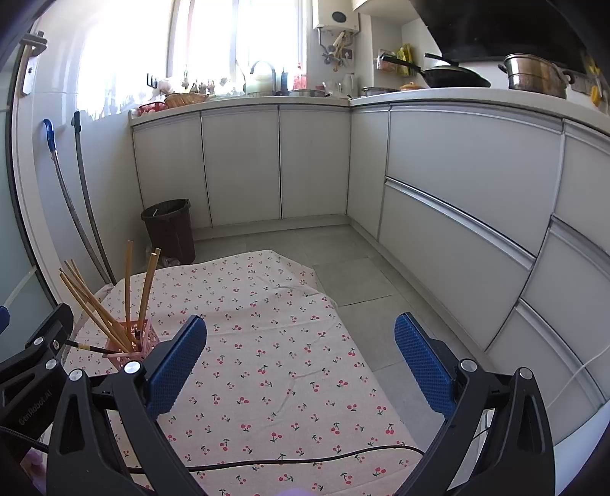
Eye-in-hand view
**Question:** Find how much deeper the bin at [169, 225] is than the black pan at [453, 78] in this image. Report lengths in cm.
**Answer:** 33.5 centimetres

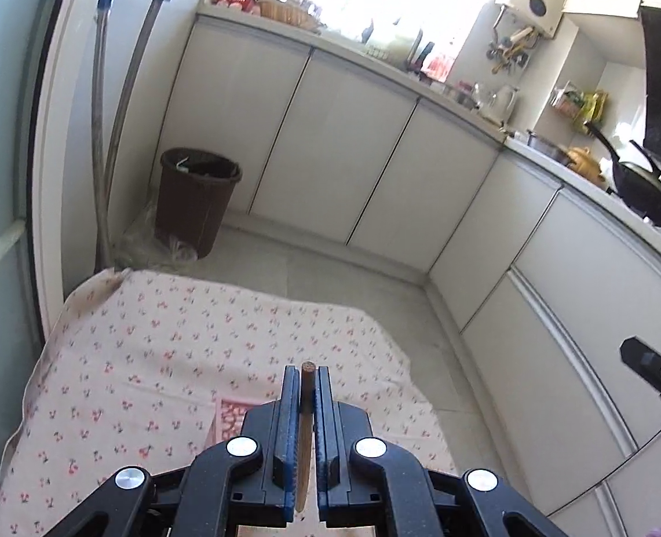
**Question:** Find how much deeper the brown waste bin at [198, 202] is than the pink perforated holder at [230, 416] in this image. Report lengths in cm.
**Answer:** 61.0 centimetres

